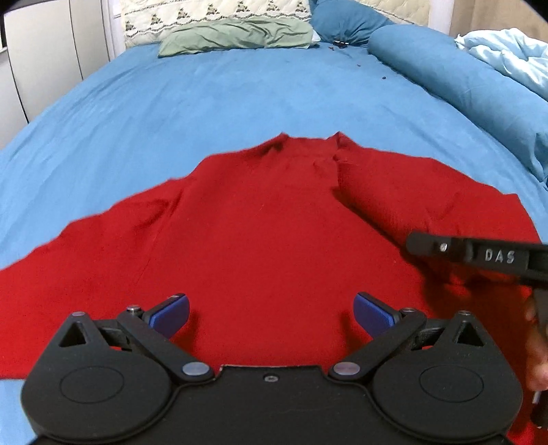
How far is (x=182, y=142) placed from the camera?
294 mm

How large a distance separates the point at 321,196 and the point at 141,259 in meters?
0.17

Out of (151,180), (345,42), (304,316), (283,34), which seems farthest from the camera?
(345,42)

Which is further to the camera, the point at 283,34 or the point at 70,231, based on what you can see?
the point at 283,34

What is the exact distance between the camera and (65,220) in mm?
207

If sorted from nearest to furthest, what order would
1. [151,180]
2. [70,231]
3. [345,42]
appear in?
[70,231]
[151,180]
[345,42]

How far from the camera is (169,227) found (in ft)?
0.65

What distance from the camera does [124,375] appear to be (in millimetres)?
50

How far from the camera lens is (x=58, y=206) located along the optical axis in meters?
0.22

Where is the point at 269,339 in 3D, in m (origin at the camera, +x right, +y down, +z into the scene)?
(-0.002, 0.065, 0.149)

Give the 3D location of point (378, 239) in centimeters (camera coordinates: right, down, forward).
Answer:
(9.0, 0.3, 20.0)

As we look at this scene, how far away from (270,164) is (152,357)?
8.85 inches

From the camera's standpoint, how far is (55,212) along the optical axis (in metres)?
0.21

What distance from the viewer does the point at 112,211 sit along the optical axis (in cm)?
21.1

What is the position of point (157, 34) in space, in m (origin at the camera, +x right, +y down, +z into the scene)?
(-0.584, -1.021, 0.877)

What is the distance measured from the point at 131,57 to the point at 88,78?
0.24 metres

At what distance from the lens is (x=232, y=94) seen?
1.338 ft

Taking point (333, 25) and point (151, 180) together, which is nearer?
point (151, 180)

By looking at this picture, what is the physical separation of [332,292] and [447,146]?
13.87 inches

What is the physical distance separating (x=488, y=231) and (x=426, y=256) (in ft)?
0.40

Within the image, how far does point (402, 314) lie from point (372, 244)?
11.1cm

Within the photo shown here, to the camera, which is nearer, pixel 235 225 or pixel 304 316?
pixel 304 316

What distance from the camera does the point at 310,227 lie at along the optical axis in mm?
205
